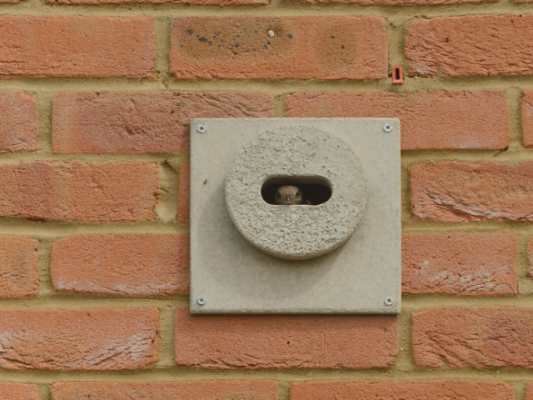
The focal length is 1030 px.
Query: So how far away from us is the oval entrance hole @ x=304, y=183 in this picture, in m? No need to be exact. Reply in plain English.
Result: Relative to the camera, the oval entrance hole @ x=304, y=183 sits at a depth of 1.00 m.
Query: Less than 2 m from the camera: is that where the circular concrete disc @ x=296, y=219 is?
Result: Yes
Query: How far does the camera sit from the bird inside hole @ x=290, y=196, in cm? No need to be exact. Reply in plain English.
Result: From the lens, the bird inside hole @ x=290, y=196 is about 98 cm away.
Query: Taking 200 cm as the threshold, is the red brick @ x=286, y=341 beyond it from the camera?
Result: No
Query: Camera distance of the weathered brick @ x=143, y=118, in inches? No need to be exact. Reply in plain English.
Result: The distance from the camera to the weathered brick @ x=143, y=118 is 40 in.
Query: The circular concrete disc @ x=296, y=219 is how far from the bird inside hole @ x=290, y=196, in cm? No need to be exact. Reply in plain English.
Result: The bird inside hole @ x=290, y=196 and the circular concrete disc @ x=296, y=219 are 3 cm apart.
